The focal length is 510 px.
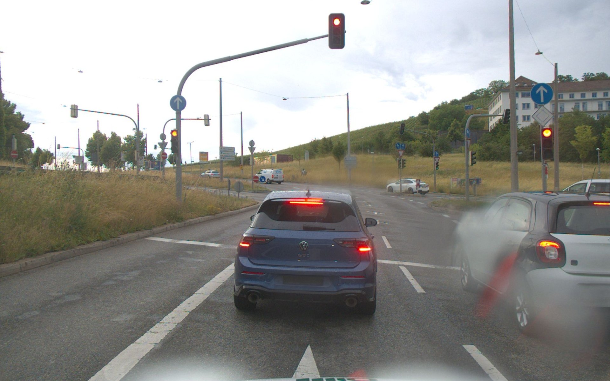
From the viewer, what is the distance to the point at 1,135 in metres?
45.5

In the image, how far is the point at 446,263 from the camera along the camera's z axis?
11016mm

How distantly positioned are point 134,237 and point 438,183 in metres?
47.3

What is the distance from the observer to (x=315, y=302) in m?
5.64

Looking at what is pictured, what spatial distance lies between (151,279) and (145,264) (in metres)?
1.64

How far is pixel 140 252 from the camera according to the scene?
11.0 metres

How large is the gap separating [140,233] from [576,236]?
10.9 m

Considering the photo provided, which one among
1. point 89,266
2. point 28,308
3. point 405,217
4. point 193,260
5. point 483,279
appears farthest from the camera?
point 405,217

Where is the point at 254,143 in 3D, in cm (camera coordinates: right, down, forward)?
(-533, -399, 4880)

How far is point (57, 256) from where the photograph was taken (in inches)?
377

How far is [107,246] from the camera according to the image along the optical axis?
1147 centimetres

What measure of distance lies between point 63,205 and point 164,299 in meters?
5.71

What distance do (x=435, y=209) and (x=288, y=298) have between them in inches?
958

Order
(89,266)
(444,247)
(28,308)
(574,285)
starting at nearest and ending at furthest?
1. (574,285)
2. (28,308)
3. (89,266)
4. (444,247)

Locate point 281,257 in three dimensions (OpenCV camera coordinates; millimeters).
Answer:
(-317, 751, 5791)

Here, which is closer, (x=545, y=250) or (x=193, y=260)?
(x=545, y=250)

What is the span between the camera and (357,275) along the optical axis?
570 cm

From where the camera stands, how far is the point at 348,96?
6904 cm

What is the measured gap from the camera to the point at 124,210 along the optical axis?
12.5 metres

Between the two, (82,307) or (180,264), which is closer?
(82,307)

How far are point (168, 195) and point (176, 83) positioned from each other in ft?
13.5

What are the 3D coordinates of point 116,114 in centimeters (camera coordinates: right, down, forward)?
(-1599, -574, 4238)
